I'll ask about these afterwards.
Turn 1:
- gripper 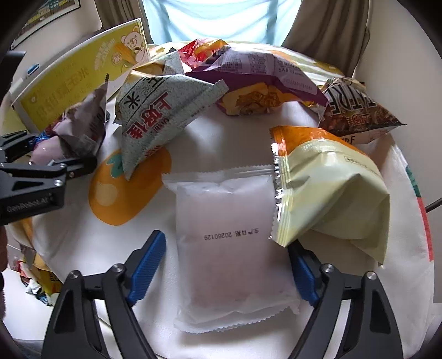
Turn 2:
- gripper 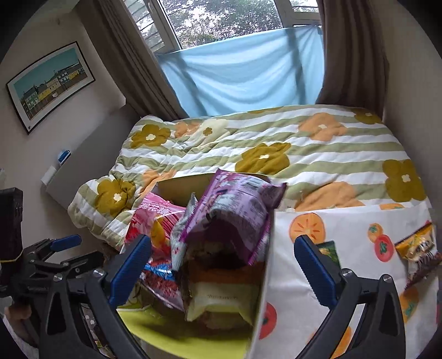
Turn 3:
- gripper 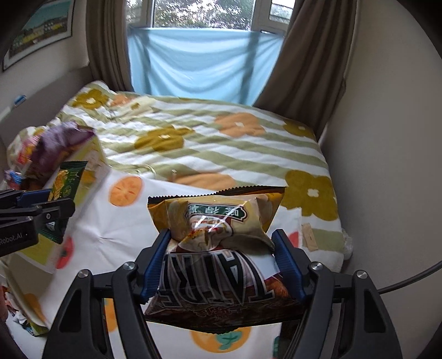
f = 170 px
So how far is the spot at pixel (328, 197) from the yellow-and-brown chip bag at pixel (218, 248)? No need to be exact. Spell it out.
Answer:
Sixty-three centimetres
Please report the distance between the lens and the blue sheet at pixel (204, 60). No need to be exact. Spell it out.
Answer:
One hundred four centimetres
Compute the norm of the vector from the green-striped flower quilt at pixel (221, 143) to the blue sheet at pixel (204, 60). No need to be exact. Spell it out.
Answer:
Eighty-five centimetres
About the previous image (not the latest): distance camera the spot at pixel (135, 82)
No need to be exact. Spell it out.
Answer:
One hundred nine centimetres
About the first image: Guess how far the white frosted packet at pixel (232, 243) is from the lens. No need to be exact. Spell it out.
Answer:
Nine centimetres
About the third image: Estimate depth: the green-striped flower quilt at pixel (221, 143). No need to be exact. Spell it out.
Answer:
Seventy-four centimetres
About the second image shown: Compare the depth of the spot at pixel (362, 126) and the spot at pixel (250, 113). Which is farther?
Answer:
The spot at pixel (250, 113)
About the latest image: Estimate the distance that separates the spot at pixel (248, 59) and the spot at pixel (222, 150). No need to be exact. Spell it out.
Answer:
Eighty-seven centimetres
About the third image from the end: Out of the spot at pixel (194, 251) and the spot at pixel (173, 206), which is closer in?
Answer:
The spot at pixel (194, 251)
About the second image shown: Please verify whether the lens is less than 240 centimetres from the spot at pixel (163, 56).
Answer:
Yes
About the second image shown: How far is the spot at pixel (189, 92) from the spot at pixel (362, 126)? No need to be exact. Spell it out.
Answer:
One hundred thirty-two centimetres
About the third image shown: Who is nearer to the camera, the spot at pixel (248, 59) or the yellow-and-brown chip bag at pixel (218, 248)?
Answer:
The yellow-and-brown chip bag at pixel (218, 248)
